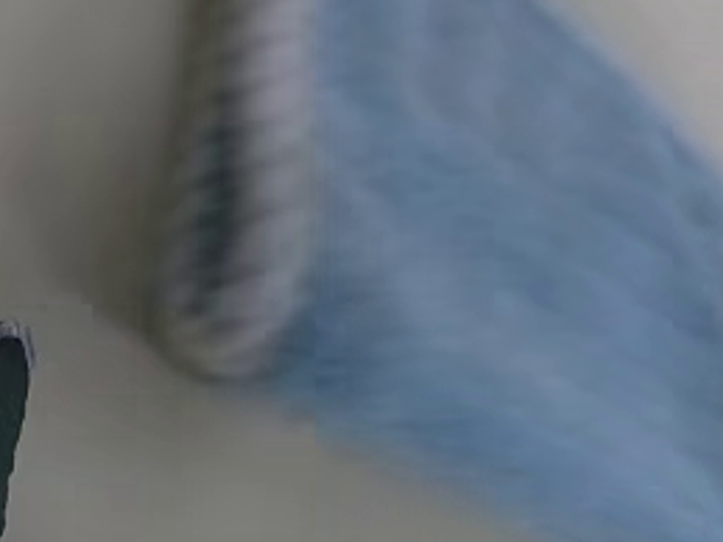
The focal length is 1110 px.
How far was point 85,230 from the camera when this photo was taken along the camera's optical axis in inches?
4.69

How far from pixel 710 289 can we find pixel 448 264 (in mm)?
96

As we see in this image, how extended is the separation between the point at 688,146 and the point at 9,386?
0.636ft

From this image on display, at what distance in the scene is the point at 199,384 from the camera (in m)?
0.12

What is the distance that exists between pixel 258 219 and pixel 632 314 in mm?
96

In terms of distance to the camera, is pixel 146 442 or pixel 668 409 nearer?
pixel 146 442

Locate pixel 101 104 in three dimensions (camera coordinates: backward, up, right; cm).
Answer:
(-12.6, 1.9, -3.0)

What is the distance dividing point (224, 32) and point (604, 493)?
9.7cm

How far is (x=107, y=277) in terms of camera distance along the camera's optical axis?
120 millimetres

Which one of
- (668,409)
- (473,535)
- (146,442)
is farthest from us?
(668,409)

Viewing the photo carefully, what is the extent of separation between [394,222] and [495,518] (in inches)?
1.87

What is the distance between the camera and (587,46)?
0.23m

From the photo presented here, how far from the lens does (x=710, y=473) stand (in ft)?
0.70

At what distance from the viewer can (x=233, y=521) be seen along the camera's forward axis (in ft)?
0.41

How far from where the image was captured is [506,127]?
0.19 meters

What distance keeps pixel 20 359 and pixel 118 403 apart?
0.02 metres

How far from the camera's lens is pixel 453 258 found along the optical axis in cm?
16.1

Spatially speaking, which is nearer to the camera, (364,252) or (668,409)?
(364,252)

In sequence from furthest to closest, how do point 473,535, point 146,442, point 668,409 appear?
point 668,409, point 473,535, point 146,442

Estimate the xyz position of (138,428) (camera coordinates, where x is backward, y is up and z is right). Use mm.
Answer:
(-117, -17, -24)

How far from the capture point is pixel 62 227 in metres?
0.12

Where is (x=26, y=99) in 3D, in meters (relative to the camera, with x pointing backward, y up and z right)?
(-0.118, 0.019, -0.037)
